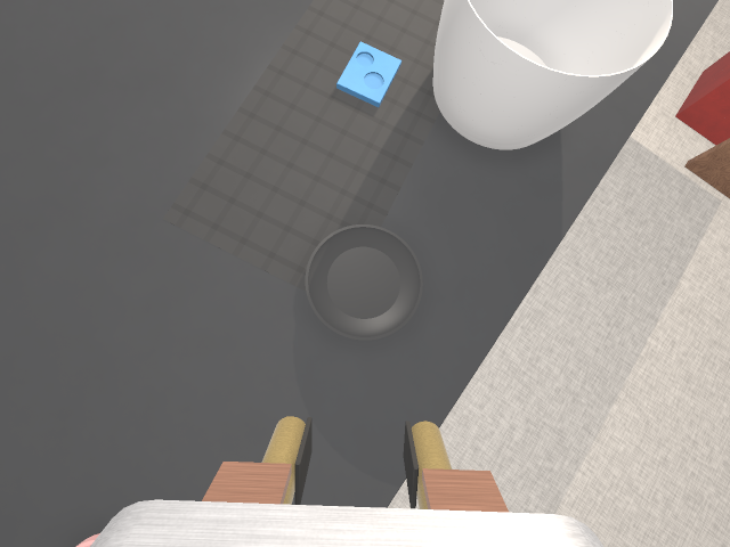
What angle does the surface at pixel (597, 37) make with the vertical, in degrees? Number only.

7

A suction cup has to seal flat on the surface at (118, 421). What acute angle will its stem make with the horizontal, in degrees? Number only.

90

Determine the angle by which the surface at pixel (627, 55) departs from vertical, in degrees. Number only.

4

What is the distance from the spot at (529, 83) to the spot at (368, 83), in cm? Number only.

25

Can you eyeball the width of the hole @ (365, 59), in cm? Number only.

3

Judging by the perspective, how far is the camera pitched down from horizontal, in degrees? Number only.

76

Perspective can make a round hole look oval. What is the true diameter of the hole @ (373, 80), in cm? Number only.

3

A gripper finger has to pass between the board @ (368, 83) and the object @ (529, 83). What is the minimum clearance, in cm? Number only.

5

